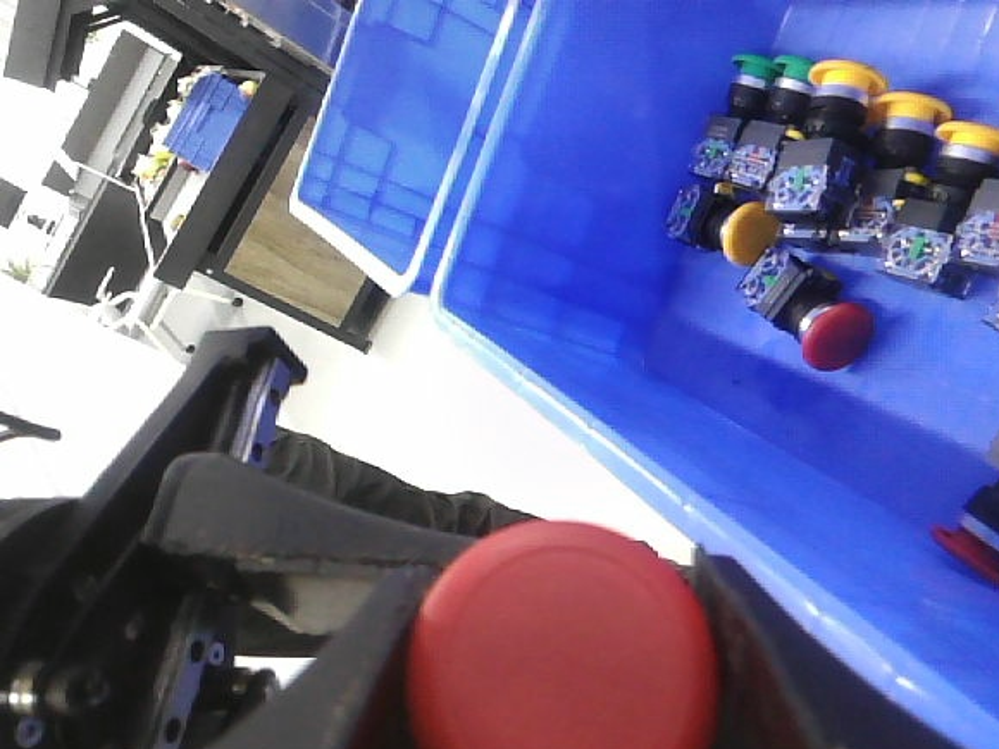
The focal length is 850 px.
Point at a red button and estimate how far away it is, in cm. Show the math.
Position in the image: (564, 689)
Edge pixels: (409, 674), (715, 674)
Size in pixels = 715 − 409 = 306 px
Physical size ≈ 3.4 cm
Depth = focal length × physical size ÷ size in pixels = 850 × 3.4 ÷ 306 = 9.4 cm
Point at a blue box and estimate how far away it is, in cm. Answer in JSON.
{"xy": [572, 343], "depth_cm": 55.3}
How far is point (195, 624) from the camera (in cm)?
16.8
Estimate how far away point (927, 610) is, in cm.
26.6
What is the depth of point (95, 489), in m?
0.169
